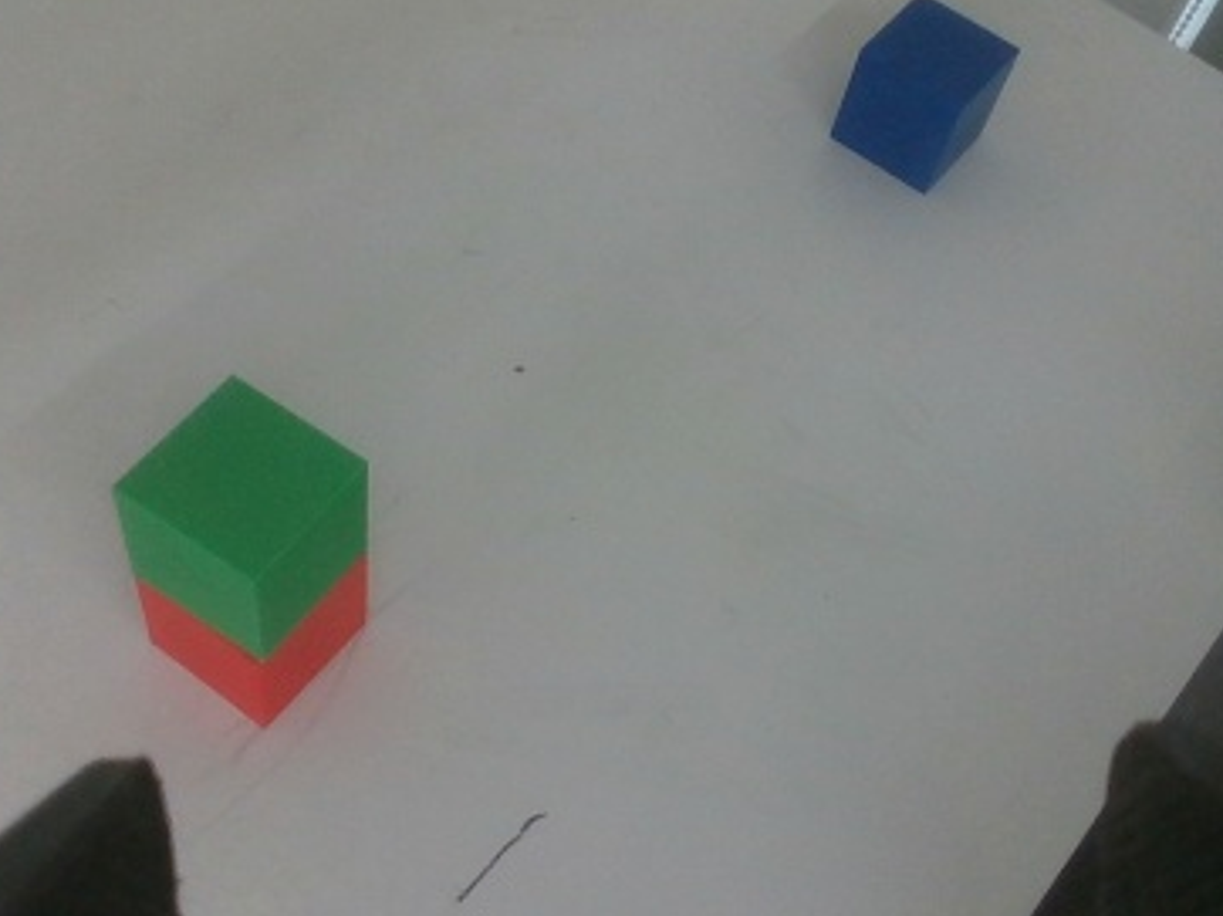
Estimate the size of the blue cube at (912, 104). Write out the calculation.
Physical size ≈ 6.8 cm
Endpoints: (878, 163), (963, 17)
Apparent size = √((963 − 878)² + (163 − 17)²) = 169 px
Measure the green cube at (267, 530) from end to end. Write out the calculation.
Physical size ≈ 6.6 cm
Endpoints: (151, 451), (336, 577)
Apparent size = √((336 − 151)² + (577 − 451)²) = 224 px
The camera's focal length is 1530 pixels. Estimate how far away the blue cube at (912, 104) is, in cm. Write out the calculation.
Distance = focal length × physical size ÷ apparent size = 1530 × 6.8 ÷ 169 = 61.6 cm
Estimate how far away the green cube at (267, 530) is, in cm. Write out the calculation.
Distance = focal length × physical size ÷ apparent size = 1530 × 6.6 ÷ 224 = 45.1 cm
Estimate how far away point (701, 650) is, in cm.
53.3
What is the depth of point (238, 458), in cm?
42.7
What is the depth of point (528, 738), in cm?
51.1
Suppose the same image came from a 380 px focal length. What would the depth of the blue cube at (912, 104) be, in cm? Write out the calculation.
Distance = focal length × physical size ÷ apparent size = 380 × 6.8 ÷ 169 = 15.3 cm
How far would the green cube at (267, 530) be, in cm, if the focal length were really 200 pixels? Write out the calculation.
Distance = focal length × physical size ÷ apparent size = 200 × 6.6 ÷ 224 = 5.9 cm
